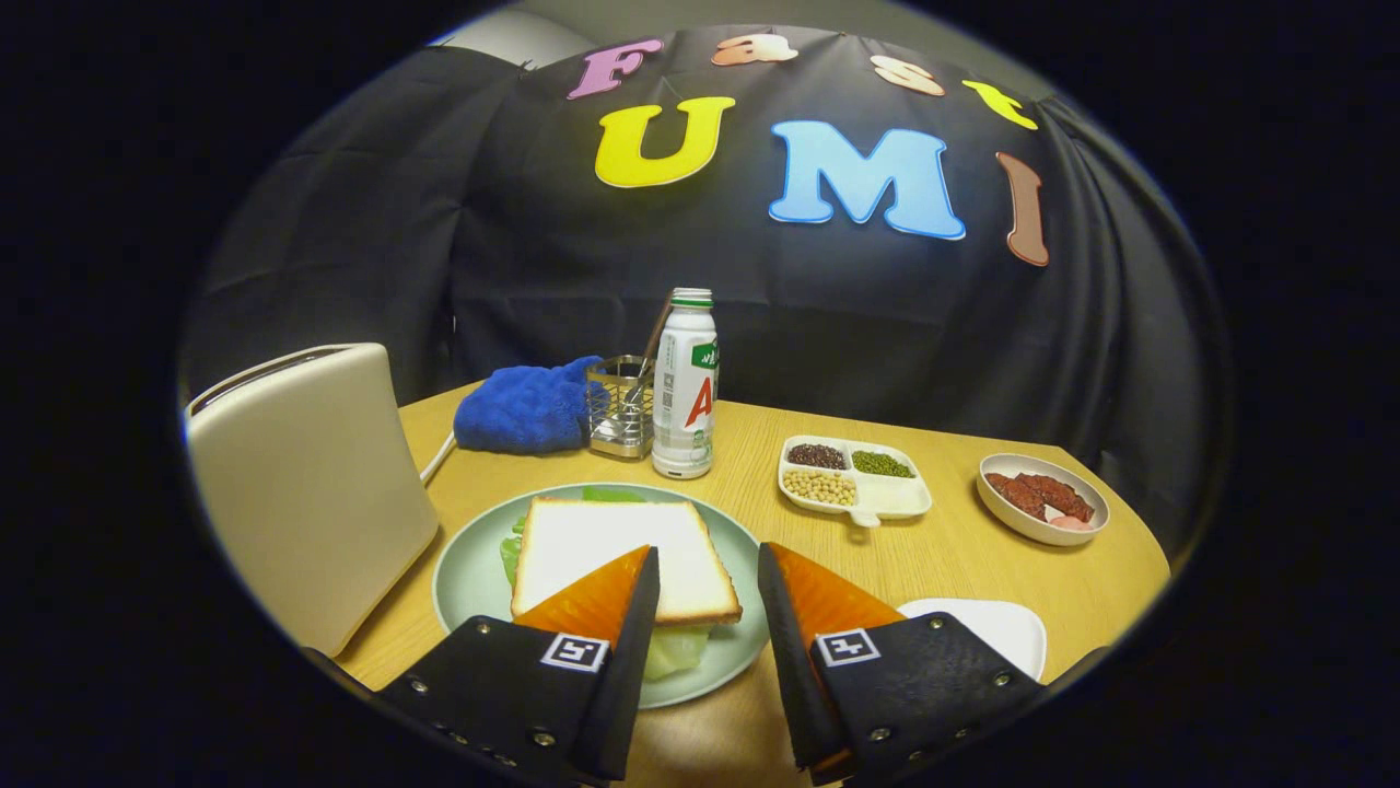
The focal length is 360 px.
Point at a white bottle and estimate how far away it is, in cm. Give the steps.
Position in the image: (687, 351)
Opposite edges: (654, 381), (715, 384)
Size in the image = √((715 − 654)² + (384 − 381)²) = 61 px
True size ≈ 5.7 cm
Distance from the camera = focal length × true size ÷ size in the image = 360 × 5.7 ÷ 61 = 33.6 cm
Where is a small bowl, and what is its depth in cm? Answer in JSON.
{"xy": [1003, 463], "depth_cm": 34.9}
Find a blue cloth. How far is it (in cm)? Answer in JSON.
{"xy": [522, 417], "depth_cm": 35.9}
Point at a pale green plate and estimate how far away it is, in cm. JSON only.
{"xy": [468, 576], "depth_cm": 15.6}
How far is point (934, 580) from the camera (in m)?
0.197
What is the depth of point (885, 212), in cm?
47.9
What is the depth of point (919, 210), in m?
0.458
